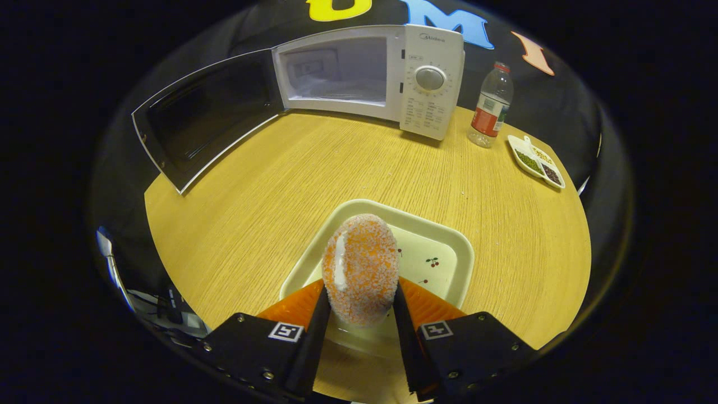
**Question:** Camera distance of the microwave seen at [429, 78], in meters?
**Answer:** The microwave seen at [429, 78] is at a depth of 0.18 meters.

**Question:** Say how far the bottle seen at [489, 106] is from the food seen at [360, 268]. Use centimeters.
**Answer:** The distance of the bottle seen at [489, 106] from the food seen at [360, 268] is about 36 centimeters.

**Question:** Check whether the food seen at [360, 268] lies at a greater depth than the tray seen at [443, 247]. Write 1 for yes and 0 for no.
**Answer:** 0

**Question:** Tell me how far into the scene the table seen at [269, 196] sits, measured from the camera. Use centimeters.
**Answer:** The camera is separated from the table seen at [269, 196] by 21 centimeters.

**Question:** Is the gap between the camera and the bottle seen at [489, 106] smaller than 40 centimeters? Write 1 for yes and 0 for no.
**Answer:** 1

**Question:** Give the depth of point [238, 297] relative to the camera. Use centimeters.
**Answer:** From where the picture was taken, point [238, 297] is about 13 centimeters away.

